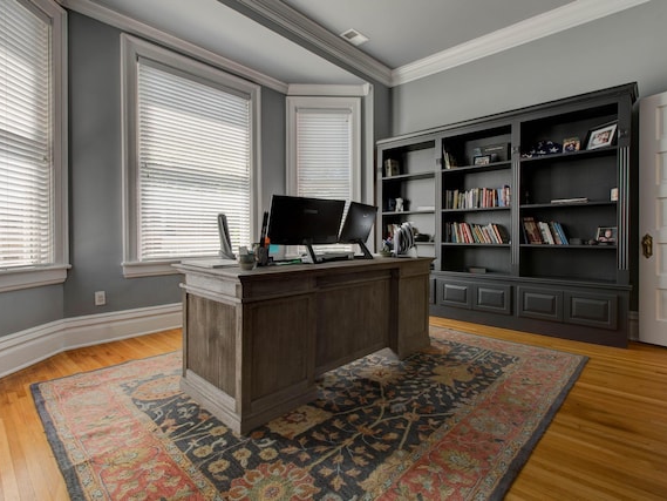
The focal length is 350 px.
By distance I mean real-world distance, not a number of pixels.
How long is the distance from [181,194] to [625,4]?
485 centimetres

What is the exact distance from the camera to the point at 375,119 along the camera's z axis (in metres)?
4.83

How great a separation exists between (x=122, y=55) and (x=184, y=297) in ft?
8.85

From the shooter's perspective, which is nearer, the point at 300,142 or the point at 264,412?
the point at 264,412

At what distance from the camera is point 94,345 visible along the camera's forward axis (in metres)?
3.20

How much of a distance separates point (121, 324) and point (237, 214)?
1722 mm

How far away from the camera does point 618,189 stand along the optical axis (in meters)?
3.01

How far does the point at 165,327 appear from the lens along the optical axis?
148 inches

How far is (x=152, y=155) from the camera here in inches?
143

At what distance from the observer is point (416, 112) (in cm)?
483

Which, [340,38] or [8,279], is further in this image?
[340,38]

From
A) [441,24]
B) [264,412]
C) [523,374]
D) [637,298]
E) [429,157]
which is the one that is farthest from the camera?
[429,157]

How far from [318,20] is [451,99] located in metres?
1.93

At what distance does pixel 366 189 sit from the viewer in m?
4.87

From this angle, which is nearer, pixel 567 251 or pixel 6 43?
pixel 6 43

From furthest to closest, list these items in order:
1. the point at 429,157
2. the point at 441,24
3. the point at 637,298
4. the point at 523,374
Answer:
the point at 429,157, the point at 441,24, the point at 637,298, the point at 523,374

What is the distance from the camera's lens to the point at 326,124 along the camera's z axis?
4.81 meters

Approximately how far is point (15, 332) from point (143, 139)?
2.02 m

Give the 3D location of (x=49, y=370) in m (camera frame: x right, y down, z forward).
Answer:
(-2.09, 0.88, 2.63)

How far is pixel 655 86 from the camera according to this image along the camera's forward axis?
3105 mm

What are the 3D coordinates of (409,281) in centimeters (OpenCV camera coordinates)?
(63, 25, 281)

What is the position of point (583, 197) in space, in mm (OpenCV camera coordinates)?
(2529, -533, 3427)

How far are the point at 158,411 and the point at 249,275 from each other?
1.01 m
